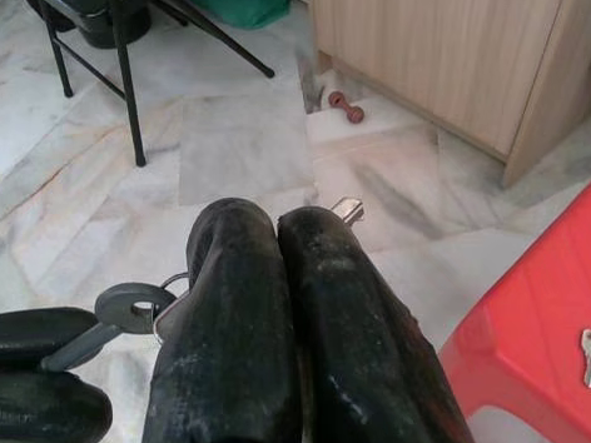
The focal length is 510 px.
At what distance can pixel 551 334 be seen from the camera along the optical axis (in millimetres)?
465

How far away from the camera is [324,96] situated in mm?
1317

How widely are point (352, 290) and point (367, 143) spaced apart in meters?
1.17

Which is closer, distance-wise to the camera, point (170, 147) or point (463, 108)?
point (463, 108)

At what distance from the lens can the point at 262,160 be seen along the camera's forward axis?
3.991ft

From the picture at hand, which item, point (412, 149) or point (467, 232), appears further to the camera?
point (412, 149)

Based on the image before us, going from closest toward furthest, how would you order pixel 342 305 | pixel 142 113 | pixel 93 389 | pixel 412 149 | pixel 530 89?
pixel 342 305, pixel 93 389, pixel 530 89, pixel 412 149, pixel 142 113

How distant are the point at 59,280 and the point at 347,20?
882 mm

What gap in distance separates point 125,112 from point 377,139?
0.72 metres

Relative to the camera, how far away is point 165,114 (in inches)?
53.71

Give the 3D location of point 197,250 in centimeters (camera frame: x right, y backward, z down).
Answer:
(-1.8, -9.0, 0.5)

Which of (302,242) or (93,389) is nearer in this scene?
(302,242)

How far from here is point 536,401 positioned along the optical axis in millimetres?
442

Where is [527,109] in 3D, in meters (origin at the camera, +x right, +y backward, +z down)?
(0.415, -0.918, -0.202)

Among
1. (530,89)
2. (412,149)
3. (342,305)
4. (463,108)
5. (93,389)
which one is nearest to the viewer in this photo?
(342,305)

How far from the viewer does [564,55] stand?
0.85m

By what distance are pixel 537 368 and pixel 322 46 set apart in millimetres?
1018

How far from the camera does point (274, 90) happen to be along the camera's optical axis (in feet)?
4.45

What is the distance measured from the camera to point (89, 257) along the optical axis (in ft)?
3.73

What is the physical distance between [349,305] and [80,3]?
1180 millimetres

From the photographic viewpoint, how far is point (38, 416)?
5.42 inches

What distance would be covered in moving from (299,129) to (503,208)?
0.50 metres

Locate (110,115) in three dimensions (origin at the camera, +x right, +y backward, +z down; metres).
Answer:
(-0.536, -1.412, -0.307)
